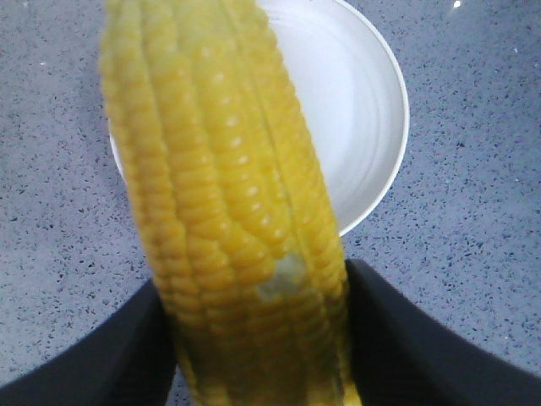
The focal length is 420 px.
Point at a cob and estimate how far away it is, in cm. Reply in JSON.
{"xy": [235, 222], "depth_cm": 8.4}
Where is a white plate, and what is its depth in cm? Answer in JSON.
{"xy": [341, 63], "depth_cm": 29.7}
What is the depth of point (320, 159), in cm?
28.7
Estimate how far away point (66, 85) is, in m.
0.309
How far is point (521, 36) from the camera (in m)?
0.308
